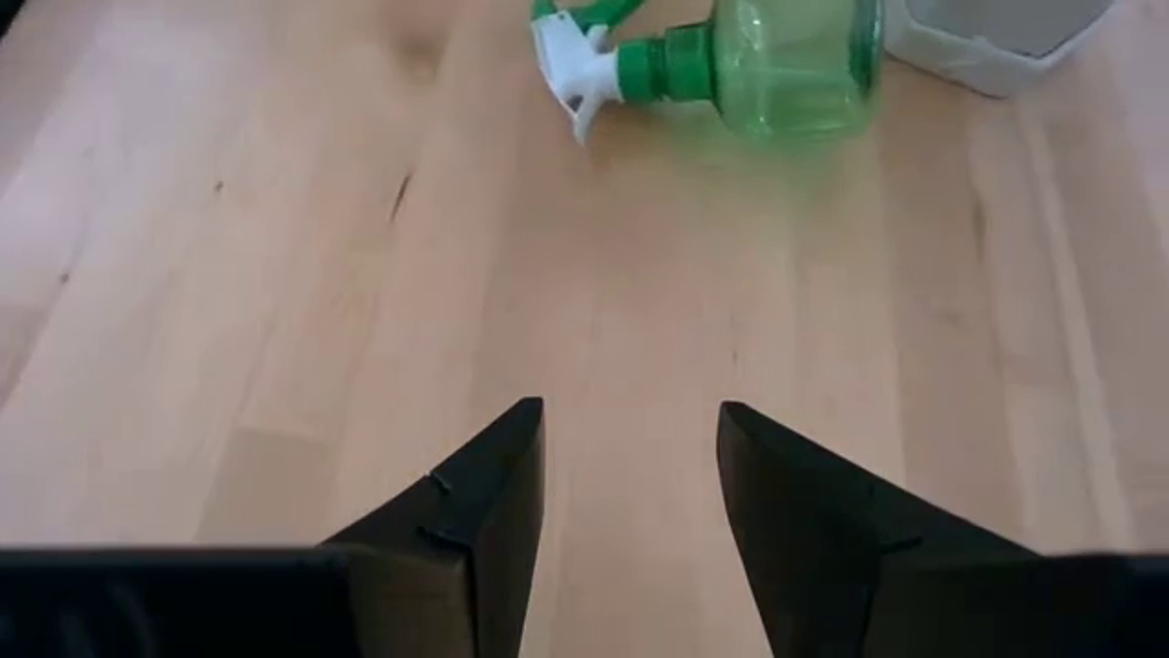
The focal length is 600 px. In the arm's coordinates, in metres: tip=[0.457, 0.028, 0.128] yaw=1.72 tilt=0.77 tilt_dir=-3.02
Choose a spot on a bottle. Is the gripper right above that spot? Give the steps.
Bottle: at (777, 61)
Going straight down, the gripper lands at: (596, 511)
Gap right in the image ≈ 0.076 m
Gap up in the image ≈ 0.183 m
Image right, in the arm's axes = (cos(yaw), sin(yaw)) = (cos(1.72), sin(1.72)) = (-0.149, 0.989)
Image up, in the arm's axes = (-sin(yaw), cos(yaw)) = (-0.989, -0.149)
Move = gap right × image right + gap up × image up = 0.076 × (-0.149, 0.989) + 0.183 × (-0.989, -0.149) = (-0.192, 0.048) m
New position = tip + move = (0.457, 0.028) + (-0.192, 0.048) = (0.265, 0.076) m
Length of the move = √((-0.192)² + 0.048²) = 0.198 m
Lined up (within 0.02 m)? 0.198 ≥ 0.02, so no
